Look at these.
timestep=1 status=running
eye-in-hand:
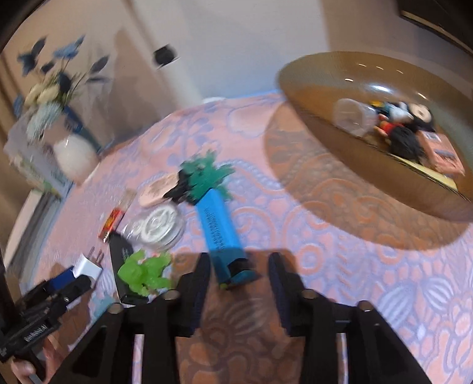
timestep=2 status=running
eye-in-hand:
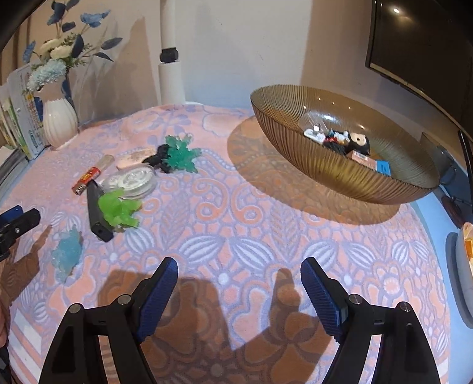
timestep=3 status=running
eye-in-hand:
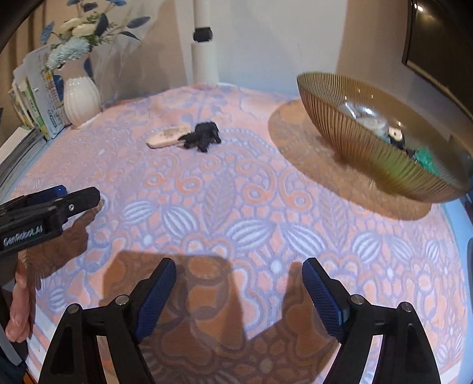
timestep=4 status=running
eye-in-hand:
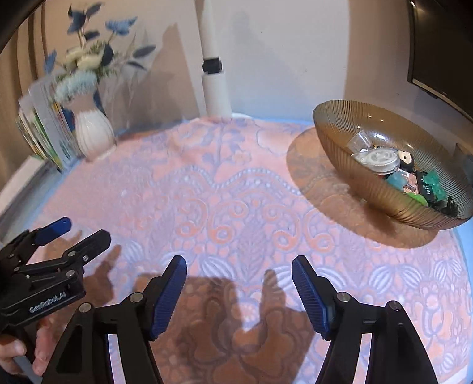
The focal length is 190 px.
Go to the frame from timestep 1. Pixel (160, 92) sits 35.3 centimetres from the camera.
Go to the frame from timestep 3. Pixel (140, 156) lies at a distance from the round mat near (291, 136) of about 18.5 centimetres.
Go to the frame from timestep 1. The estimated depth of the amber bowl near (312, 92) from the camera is 17.6 centimetres.
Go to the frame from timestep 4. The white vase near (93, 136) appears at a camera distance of 30.5 centimetres.
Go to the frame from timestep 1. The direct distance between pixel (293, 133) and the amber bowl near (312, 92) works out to 5.3 centimetres.
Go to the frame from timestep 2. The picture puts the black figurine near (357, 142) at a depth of 23.1 centimetres.
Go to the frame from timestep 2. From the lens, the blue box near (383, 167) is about 20.7 centimetres away.
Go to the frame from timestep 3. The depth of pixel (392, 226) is 13.1 centimetres.
